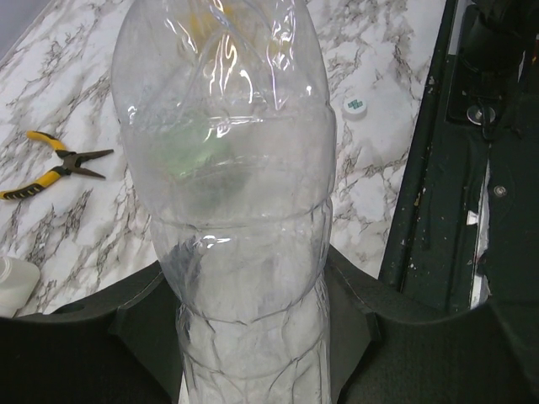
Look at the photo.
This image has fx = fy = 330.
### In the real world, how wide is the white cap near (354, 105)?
0.030 m

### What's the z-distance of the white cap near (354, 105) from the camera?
0.413 m

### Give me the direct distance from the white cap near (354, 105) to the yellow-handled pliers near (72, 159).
0.388 m

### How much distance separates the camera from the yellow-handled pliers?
0.453 m

